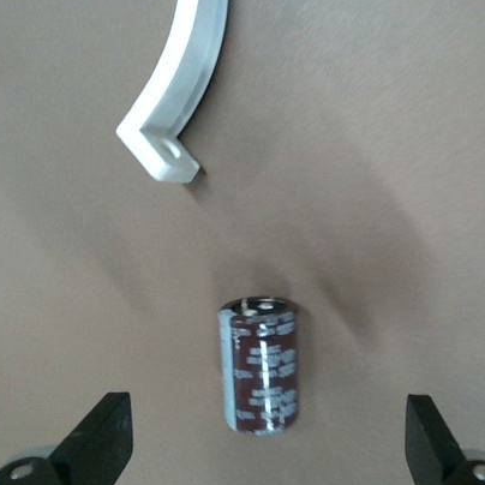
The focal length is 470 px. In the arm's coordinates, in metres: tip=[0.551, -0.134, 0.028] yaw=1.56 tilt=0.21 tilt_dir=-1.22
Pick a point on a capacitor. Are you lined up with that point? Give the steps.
Capacitor: at (261, 365)
Where the gripper would land: (274, 408)
Gap right in the picture ≈ -0.004 m
Gap up in the picture ≈ 0.017 m
Picture right, in the arm's axes = (cos(yaw), sin(yaw)) = (cos(1.56), sin(1.56)) = (0.011, 1.000)
Picture up, in the arm's axes = (-sin(yaw), cos(yaw)) = (-1.000, 0.011)
Move = gap right · picture right + gap up · picture up = -0.004 · (0.011, 1.000) + 0.017 · (-1.000, 0.011) = (-0.017, -0.004) m
Target = tip + move = (0.551, -0.134) + (-0.017, -0.004) = (0.534, -0.138) m
Length of the move = √((-0.017)² + (-0.004)²) = 0.017 m
Lined up (within 0.02 m)? 0.017 < 0.02, so yes
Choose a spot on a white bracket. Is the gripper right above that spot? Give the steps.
White bracket: at (192, 58)
Where the gripper would land: (274, 408)
Gap right in the picture ≈ -0.027 m
Gap up in the picture ≈ 0.127 m
Picture right, in the arm's axes = (cos(yaw), sin(yaw)) = (cos(1.56), sin(1.56)) = (0.011, 1.000)
Picture up, in the arm's axes = (-sin(yaw), cos(yaw)) = (-1.000, 0.011)
Move = gap right · picture right + gap up · picture up = -0.027 · (0.011, 1.000) + 0.127 · (-1.000, 0.011) = (-0.127, -0.026) m
Target = tip + move = (0.551, -0.134) + (-0.127, -0.026) = (0.424, -0.160) m
Length of the move = √((-0.127)² + (-0.026)²) = 0.130 m
Lined up (within 0.02 m)? 0.130 ≥ 0.02, so no
